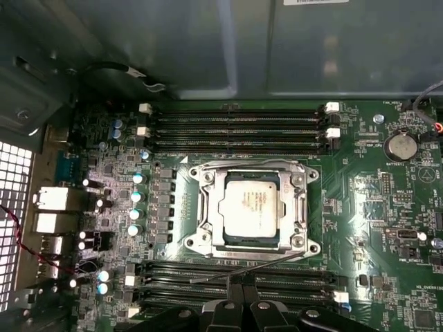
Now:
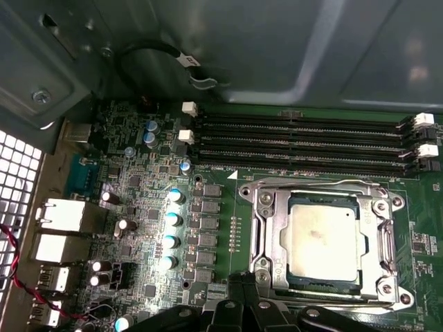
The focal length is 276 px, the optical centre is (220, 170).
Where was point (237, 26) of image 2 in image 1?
[165, 48]
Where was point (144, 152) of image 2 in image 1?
[114, 145]
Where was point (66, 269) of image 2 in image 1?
[60, 238]
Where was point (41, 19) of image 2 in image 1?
[14, 61]
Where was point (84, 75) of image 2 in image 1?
[55, 93]
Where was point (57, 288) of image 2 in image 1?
[54, 252]
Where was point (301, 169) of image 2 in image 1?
[238, 152]
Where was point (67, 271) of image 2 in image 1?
[61, 239]
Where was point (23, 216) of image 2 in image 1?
[23, 201]
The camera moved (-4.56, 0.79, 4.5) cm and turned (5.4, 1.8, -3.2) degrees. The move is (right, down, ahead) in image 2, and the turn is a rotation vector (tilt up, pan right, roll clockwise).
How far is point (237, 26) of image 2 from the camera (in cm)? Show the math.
Match in image 1: (165, 48)
Lens distortion: small
Corrected for the turn = (165, 48) rotated by (-5.4, -1.8, 3.2) degrees = (164, 74)
Disparity in x = 164 - 237 = -73 px
Pixels from centre = 164 - 220 = -56 px
Depth = (focal length * move right - pixels from centre * move ahead) / disparity = (276 * (-4.56) - (-56) * 4.5) / (-73) = (-1258.56 - (-252)) / (-73) = -1006.56 / (-73) = 13.8 cm
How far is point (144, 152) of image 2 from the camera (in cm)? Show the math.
Match in image 1: (114, 145)
Lens distortion: small
Corrected for the turn = (114, 145) rotated by (-5.4, -1.8, 3.2) degrees = (105, 165)
Disparity in x = 105 - 144 = -39 px
Pixels from centre = 105 - 220 = -115 px
Depth = (focal length * move right - pixels from centre * move ahead) / disparity = (276 * (-4.56) - (-115) * 4.5) / (-39) = (-1258.56 - (-517.5)) / (-39) = -741.06 / (-39) = 19.0 cm
